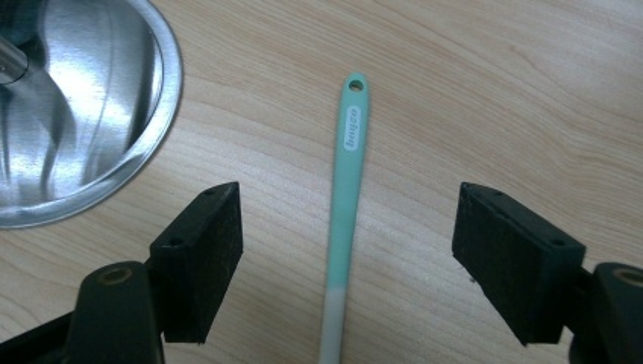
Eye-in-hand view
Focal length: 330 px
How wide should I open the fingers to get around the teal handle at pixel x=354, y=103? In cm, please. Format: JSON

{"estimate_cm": 1.2}

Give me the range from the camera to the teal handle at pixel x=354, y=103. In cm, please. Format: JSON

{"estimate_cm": 16.7}

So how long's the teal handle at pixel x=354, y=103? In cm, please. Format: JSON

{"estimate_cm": 10.8}

